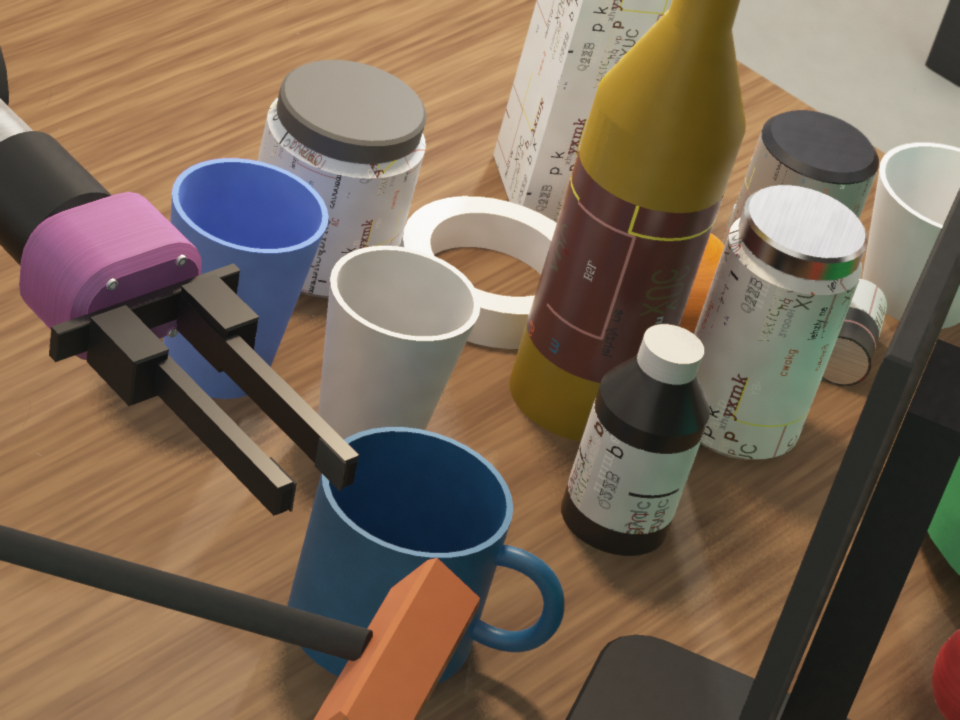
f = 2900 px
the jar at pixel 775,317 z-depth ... 1.46m.
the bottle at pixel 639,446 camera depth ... 1.40m.
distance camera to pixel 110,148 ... 1.62m.
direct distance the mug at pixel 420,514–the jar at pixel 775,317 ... 0.22m.
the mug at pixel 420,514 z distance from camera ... 1.38m.
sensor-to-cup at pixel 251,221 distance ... 1.47m.
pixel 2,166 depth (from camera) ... 1.23m.
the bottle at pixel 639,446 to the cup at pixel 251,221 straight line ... 0.23m.
